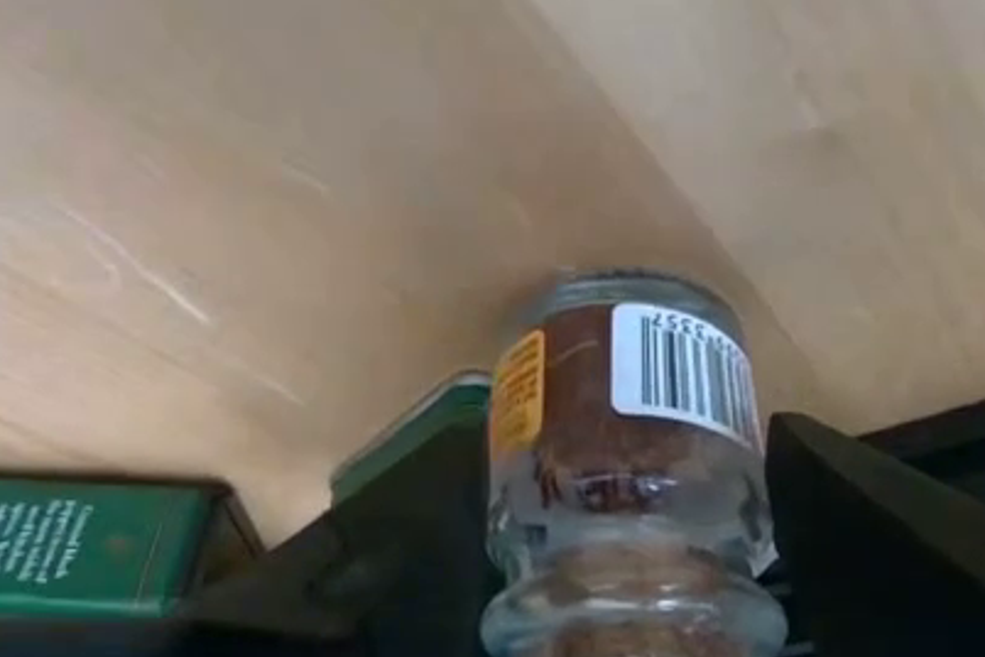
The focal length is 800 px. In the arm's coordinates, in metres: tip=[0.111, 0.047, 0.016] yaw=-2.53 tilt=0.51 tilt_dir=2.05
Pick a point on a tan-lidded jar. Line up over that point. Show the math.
Tan-lidded jar: at (628, 493)
Where the gripper would land: (629, 449)
Gap right in the image ~ -0.001 m
Gap up in the image ~ 0.013 m (measured parallel to the ground, though from here the point appears below the landing spot)
Image right, in the arm's axes = (cos(yaw), sin(yaw)) = (cos(-2.53), sin(-2.53)) = (-0.819, -0.574)
Image up, in the arm's axes = (-sin(yaw), cos(yaw)) = (0.574, -0.819)
Move = gap right * image right + gap up * image up = -0.001 * (-0.819, -0.574) + 0.013 * (0.574, -0.819) = (0.008, -0.010) m
Goal = tip + move = (0.111, 0.047) + (0.008, -0.010) = (0.119, 0.037) m
Length of the move = sqrt(0.008**2 + (-0.010)**2) = 0.013 m
Lined up to begin with (within 0.02 m)? 0.013 < 0.02, so yes
